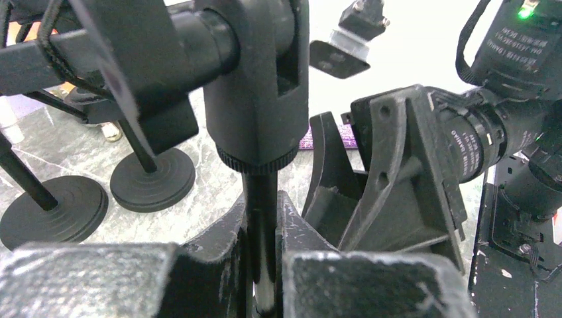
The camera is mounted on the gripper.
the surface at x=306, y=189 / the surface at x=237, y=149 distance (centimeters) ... 33
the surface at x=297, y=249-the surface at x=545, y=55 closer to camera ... surface at x=297, y=249
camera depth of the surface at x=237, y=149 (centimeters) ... 9
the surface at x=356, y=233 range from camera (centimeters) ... 15
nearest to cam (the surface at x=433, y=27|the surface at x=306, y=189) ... surface at x=306, y=189
